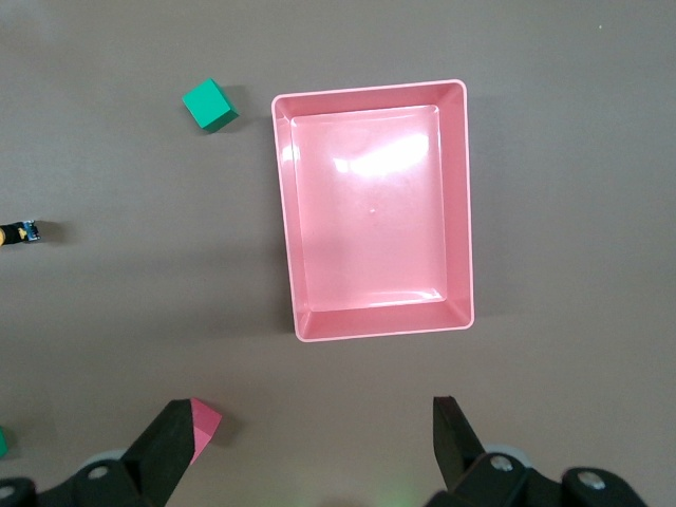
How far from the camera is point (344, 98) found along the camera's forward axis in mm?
530

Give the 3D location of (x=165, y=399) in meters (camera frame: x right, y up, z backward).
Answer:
(-0.291, -0.241, -0.675)

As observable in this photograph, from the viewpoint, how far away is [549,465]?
2.274ft

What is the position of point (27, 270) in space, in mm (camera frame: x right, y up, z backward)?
(-492, -25, -637)

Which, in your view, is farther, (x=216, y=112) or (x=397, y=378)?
(x=397, y=378)

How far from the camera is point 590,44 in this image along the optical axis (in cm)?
57.2

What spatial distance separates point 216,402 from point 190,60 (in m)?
0.533

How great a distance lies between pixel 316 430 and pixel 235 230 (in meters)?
0.358

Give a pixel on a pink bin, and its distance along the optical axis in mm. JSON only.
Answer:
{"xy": [372, 212], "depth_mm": 620}

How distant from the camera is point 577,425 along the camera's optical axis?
26.73 inches

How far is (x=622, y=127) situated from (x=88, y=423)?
968mm

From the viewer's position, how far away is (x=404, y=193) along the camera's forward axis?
2.016ft

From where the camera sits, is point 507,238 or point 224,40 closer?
point 224,40

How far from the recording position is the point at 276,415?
0.680 metres

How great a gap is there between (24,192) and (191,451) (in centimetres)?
65.3

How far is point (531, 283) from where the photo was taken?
636mm

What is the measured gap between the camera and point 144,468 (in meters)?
0.114

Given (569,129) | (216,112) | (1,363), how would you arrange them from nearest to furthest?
(216,112) → (569,129) → (1,363)
